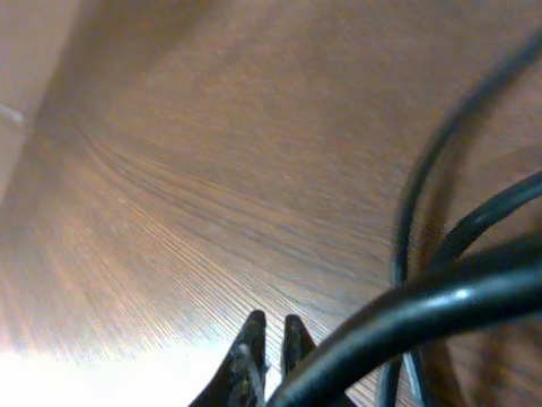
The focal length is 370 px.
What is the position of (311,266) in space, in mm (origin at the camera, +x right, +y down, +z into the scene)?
(17, 26, 154)

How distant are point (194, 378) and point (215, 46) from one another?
8.68 inches

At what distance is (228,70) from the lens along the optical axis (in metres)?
0.246

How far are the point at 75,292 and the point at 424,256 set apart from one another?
0.297m

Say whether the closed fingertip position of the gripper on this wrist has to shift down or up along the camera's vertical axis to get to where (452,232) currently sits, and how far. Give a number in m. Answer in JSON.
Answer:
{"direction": "up", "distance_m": 0.025}

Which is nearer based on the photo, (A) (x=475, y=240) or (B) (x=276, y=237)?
(A) (x=475, y=240)

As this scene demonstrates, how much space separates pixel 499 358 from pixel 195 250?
0.514ft

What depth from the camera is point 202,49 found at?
0.925 ft

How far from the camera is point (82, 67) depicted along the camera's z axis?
52.4 cm

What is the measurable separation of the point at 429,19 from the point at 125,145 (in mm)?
269

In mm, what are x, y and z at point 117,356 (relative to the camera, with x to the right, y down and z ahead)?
(-99, 99, 239)

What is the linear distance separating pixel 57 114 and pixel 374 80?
0.537m

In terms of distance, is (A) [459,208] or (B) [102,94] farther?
(B) [102,94]

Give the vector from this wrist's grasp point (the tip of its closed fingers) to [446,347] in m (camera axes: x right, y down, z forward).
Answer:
(0.052, 0.010, 0.016)

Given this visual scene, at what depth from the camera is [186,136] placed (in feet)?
0.852

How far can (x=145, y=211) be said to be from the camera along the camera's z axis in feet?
0.885

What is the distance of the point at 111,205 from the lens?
0.315 m

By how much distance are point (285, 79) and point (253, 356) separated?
0.542 ft

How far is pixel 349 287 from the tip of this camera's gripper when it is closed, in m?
0.053

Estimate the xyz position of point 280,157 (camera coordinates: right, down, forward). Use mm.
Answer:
(5, -23, 186)

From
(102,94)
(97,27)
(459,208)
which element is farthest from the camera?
(97,27)

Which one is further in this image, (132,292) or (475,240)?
(132,292)

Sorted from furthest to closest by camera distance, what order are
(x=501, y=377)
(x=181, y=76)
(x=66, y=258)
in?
1. (x=66, y=258)
2. (x=181, y=76)
3. (x=501, y=377)

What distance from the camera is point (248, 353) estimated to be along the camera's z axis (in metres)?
0.070

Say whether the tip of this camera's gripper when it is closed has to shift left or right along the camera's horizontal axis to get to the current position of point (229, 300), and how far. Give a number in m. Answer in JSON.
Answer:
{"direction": "left", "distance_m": 0.022}

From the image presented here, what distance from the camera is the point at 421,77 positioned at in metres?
0.143

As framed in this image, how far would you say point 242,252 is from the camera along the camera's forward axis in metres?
0.186
